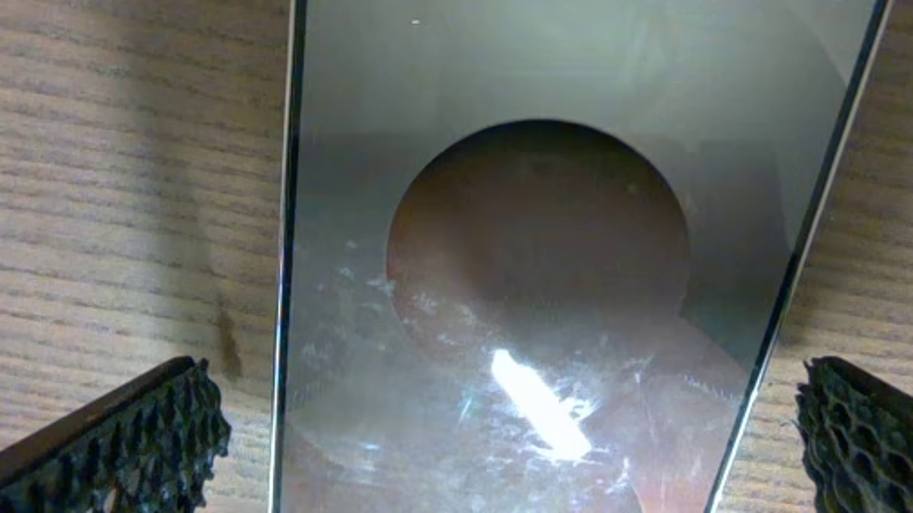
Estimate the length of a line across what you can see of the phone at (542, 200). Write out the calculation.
Actual size ≈ 8.4 cm
Edge pixels: (285, 184), (815, 217)
Size in the image = √((815 − 285)² + (217 − 184)²) = 531 px
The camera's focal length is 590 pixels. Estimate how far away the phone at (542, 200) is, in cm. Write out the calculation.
Depth = focal length × actual size / size in the image = 590 × 8.4 / 531 = 9.3 cm
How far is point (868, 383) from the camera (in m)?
0.08
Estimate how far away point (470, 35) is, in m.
0.08
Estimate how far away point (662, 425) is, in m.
0.10
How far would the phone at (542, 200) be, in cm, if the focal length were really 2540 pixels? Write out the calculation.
Depth = focal length × actual size / size in the image = 2540 × 8.4 / 531 = 40.2 cm
